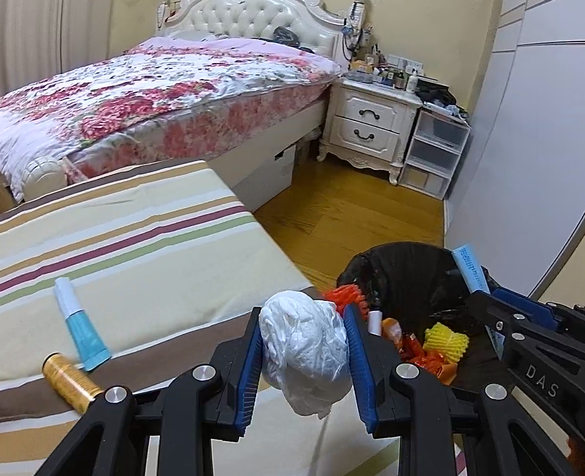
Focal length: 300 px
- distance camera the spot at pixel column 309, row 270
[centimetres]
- 114.0 centimetres
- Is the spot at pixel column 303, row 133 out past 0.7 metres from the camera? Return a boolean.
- true
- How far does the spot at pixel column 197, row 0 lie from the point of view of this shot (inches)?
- 72.0 inches
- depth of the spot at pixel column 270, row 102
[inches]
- 41.7 inches
